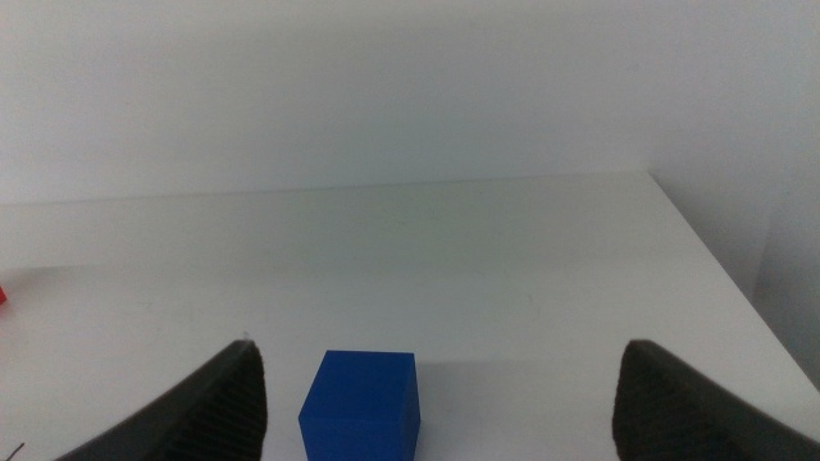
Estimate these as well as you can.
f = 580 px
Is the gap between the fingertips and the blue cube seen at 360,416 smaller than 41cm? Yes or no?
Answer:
yes
